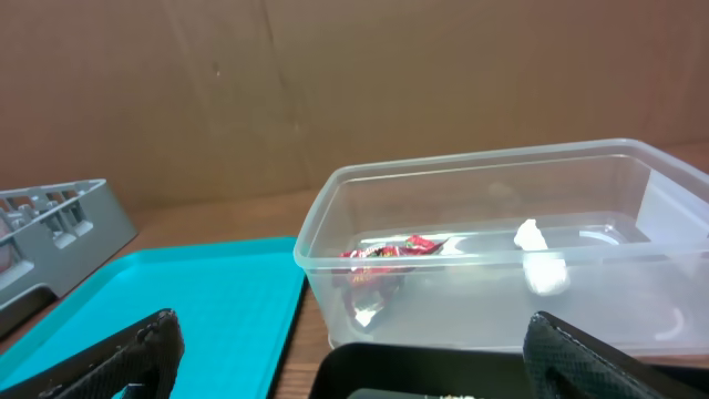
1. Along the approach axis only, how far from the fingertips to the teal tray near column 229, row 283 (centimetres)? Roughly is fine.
That'd be 28cm.
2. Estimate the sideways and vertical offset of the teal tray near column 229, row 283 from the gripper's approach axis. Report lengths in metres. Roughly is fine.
Aligning the claw with the teal tray near column 229, row 283 in gripper coordinates takes 0.15m to the left and 0.20m down.
